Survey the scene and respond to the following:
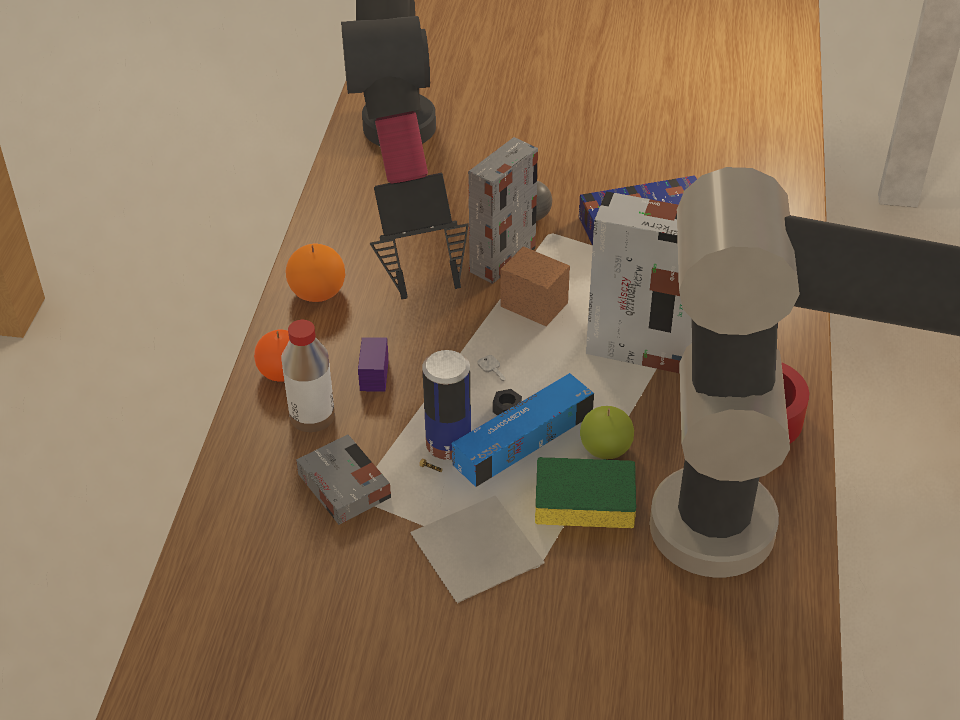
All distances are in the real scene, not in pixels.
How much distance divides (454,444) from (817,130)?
0.850 metres

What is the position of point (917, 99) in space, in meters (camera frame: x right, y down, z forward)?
(0.985, -0.586, 3.211)

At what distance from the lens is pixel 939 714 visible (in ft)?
7.976

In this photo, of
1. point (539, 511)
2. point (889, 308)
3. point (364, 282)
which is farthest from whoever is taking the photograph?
point (364, 282)

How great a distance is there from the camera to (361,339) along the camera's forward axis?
1.804 meters

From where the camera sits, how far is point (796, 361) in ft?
5.811

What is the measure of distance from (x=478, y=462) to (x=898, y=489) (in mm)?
1450

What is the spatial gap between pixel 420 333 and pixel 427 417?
217 mm

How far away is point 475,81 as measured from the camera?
7.282 ft

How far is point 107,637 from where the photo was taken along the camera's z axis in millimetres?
2554

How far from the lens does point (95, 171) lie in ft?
11.622

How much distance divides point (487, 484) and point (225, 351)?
1.561m

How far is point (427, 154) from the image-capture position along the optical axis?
208.4 centimetres

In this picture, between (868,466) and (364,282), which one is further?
(868,466)

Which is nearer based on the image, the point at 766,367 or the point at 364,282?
the point at 766,367

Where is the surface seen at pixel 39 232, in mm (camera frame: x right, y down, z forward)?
(-1042, -301, 3373)

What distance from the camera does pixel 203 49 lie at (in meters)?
3.939
